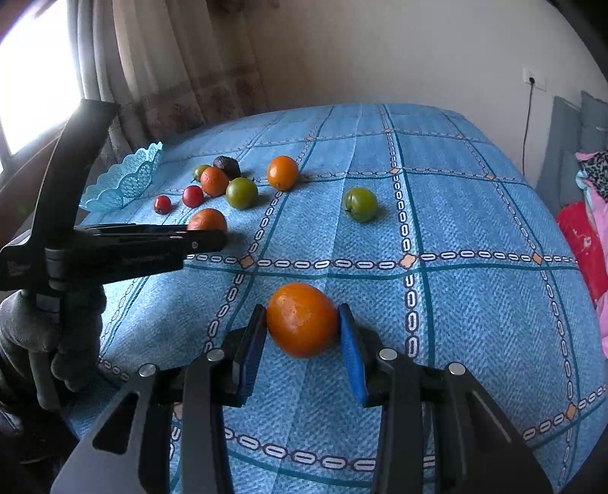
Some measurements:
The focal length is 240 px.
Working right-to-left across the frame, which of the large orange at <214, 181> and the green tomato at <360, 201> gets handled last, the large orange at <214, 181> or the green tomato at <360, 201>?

the large orange

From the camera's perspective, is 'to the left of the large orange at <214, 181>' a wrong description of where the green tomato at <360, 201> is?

yes

